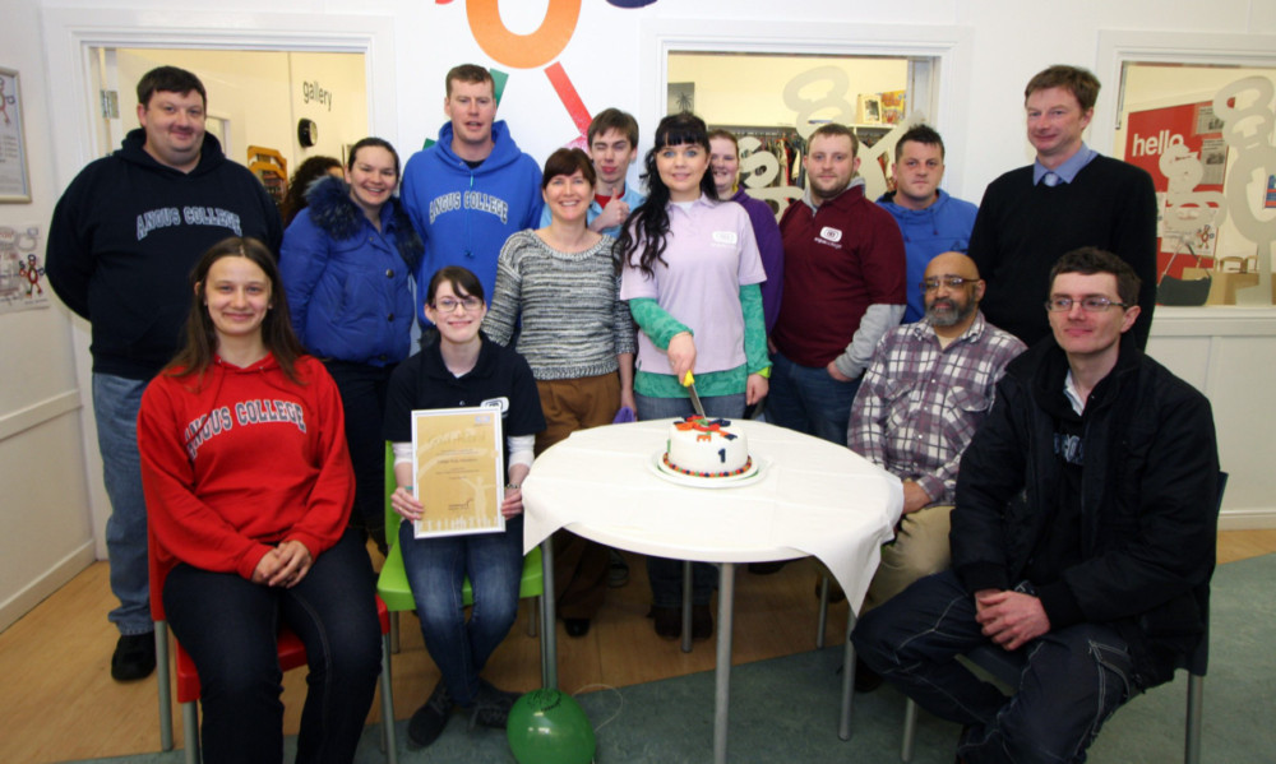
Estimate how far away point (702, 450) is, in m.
1.859
